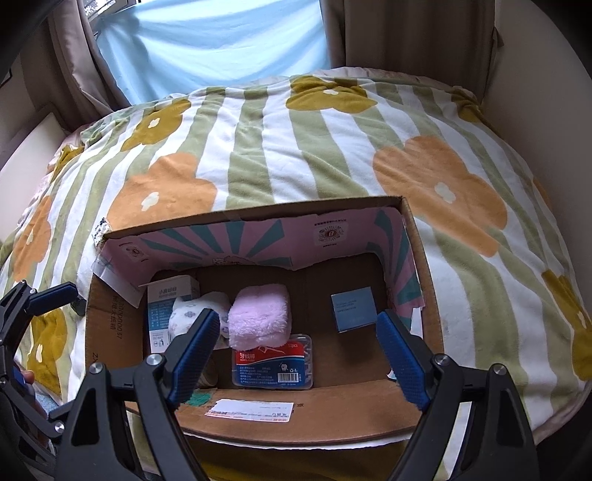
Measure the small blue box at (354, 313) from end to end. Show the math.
Real size ≈ 3.4 cm
Edges: (350, 290), (358, 328)
Size in pixels = √((358 − 350)² + (328 − 290)²) = 39 px
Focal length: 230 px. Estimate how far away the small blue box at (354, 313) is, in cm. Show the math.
Distance from the camera = focal length × real size ÷ size in pixels = 230 × 3.4 ÷ 39 = 20.1 cm
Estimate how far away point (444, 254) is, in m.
0.245
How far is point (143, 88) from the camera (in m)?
0.739
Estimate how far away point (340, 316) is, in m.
0.189
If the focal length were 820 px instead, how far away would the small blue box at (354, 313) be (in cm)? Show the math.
Distance from the camera = focal length × real size ÷ size in pixels = 820 × 3.4 ÷ 39 = 71.5 cm
